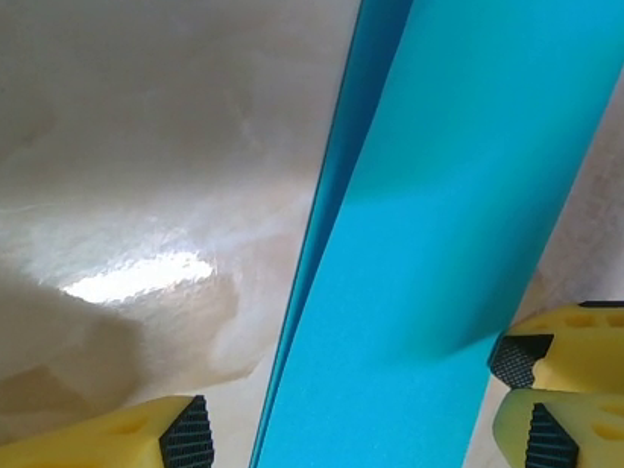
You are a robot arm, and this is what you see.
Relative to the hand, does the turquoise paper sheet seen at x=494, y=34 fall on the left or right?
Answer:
right
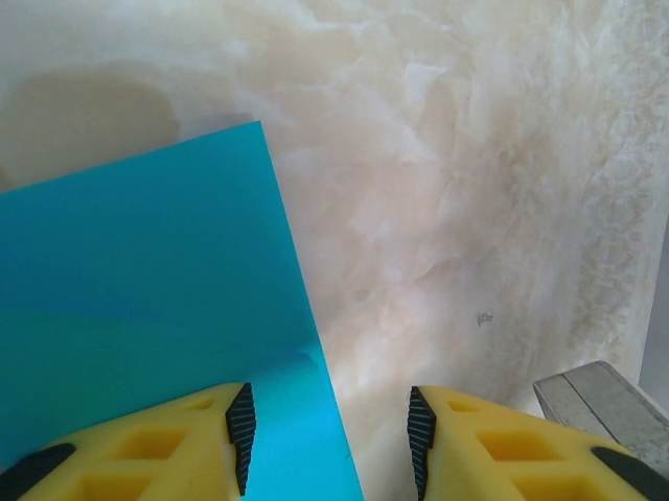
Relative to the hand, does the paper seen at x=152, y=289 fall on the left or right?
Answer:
left
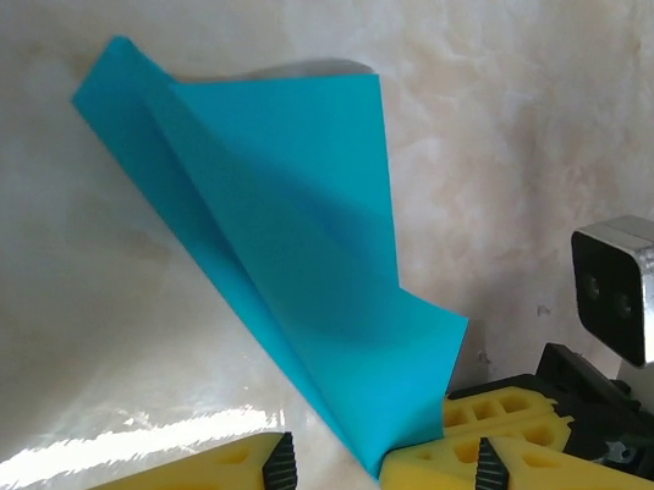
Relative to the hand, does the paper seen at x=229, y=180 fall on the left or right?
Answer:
left
